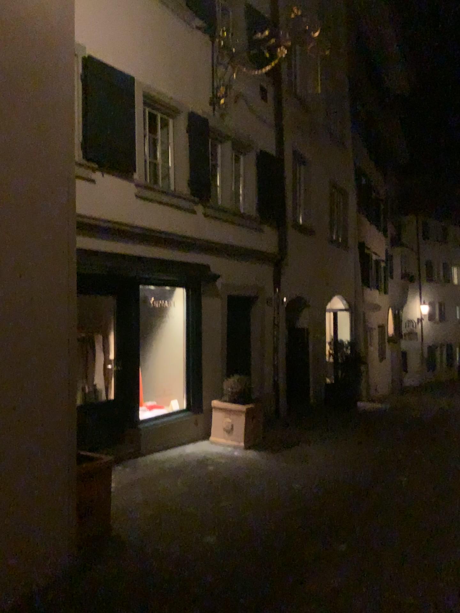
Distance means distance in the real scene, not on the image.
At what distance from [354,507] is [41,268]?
11.2 feet

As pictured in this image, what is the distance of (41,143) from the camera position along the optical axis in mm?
2951

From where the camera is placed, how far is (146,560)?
3418 millimetres

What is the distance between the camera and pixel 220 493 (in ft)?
16.0

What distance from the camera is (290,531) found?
403cm

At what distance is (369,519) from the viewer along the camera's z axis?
428 centimetres

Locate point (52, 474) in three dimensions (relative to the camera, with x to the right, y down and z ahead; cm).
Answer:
(-104, 102, 301)

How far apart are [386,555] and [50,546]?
7.42 feet

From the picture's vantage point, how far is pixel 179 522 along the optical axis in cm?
412

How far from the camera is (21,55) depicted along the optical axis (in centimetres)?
284

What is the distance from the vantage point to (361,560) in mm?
3545

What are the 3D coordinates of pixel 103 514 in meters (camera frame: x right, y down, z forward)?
(-0.98, 1.68, 4.00)

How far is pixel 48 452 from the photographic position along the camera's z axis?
9.74 ft

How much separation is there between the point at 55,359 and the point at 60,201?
94 cm

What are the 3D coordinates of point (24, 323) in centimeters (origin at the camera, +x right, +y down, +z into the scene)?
(-113, 13, 283)
